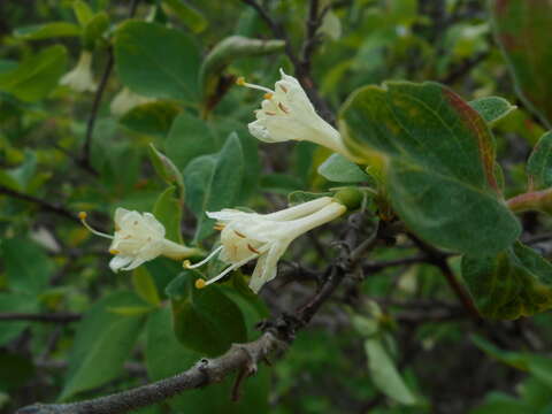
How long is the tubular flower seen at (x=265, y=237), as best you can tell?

15 mm

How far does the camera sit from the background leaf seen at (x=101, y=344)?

118 mm

